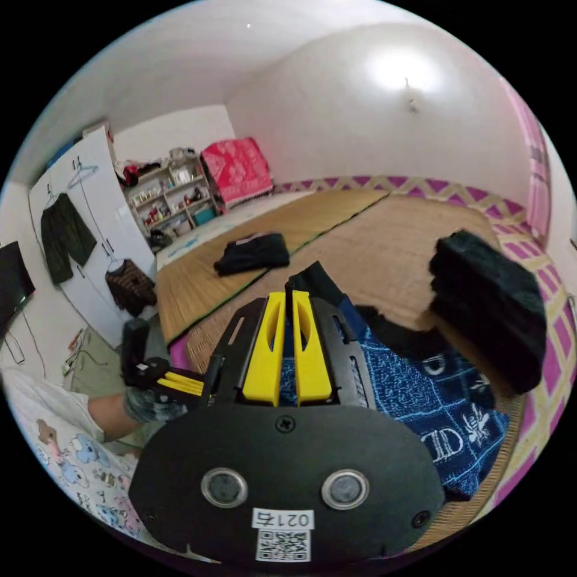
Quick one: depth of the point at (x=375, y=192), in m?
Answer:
It's roughly 1.473 m from the lens.
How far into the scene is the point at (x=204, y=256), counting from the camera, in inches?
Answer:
Estimated at 39.7 in.
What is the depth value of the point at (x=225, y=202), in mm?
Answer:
Somewhere near 2316 mm.
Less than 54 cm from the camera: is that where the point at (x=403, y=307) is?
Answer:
Yep.
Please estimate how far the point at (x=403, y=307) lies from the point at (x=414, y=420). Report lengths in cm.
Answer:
Approximately 27.2 cm.
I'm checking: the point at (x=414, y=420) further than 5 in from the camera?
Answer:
Yep.
